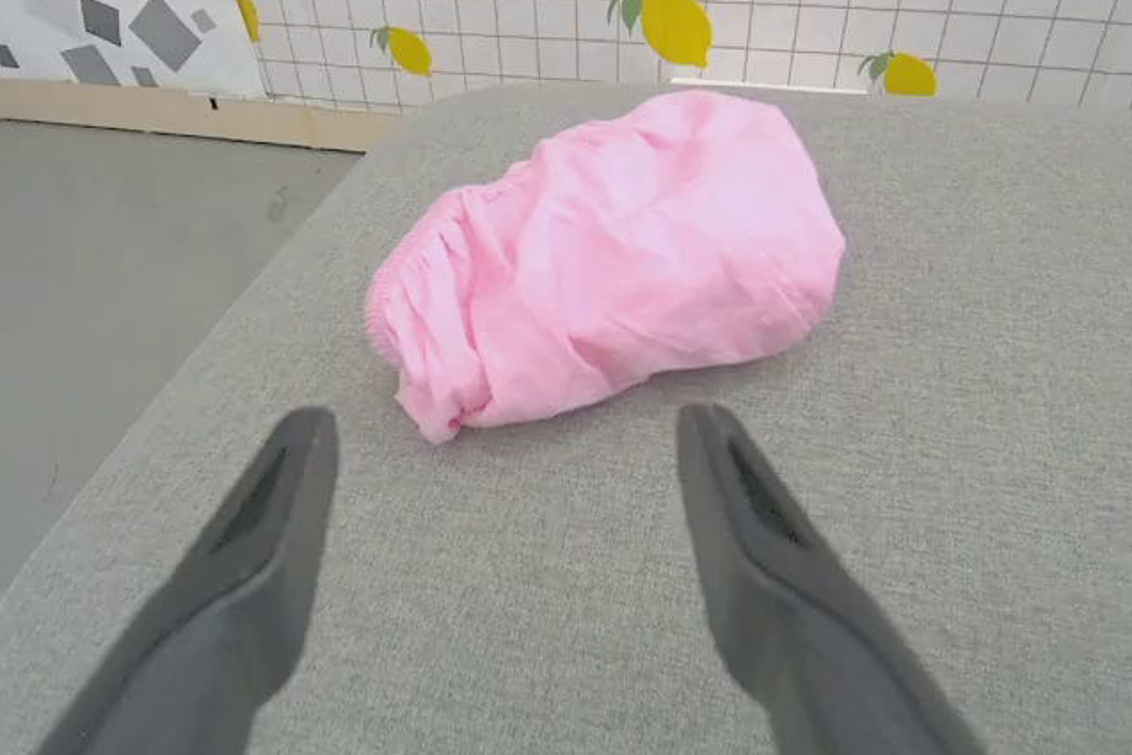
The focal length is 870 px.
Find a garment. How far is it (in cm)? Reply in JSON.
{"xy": [596, 272], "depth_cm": 28.2}
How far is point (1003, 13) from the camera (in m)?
0.858
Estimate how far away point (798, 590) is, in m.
0.080
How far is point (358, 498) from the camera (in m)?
0.307
